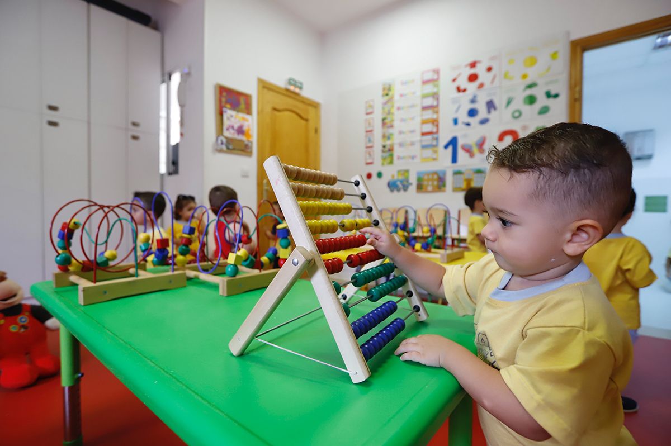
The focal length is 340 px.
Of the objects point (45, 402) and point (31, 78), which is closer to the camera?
point (45, 402)

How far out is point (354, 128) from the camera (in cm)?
429

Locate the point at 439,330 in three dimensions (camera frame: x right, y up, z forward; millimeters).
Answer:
(230, -237, 749)

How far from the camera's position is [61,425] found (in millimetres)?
1308

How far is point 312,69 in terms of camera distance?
4477 millimetres

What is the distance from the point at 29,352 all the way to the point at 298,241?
1.94 meters

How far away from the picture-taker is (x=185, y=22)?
3.46 metres

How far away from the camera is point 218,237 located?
1281mm

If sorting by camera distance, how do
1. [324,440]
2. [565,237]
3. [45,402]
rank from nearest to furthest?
1. [324,440]
2. [565,237]
3. [45,402]

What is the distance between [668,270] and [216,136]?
564 cm

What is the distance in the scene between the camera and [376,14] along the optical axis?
4.04m

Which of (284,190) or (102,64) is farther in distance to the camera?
(102,64)

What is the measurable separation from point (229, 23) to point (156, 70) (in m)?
1.01

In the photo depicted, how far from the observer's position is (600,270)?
1599mm

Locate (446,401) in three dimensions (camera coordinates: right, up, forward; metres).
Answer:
(0.16, -0.25, 0.48)

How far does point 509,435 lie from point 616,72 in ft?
20.8

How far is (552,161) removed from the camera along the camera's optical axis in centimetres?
52

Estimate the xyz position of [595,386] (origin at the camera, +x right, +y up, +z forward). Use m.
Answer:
(0.36, -0.22, 0.46)

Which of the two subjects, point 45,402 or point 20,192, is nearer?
point 45,402

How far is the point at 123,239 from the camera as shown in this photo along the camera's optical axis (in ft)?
11.5

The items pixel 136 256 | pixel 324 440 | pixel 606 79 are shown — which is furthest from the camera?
pixel 606 79

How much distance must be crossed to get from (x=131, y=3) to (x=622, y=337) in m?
5.00

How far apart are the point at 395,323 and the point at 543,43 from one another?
11.1 feet
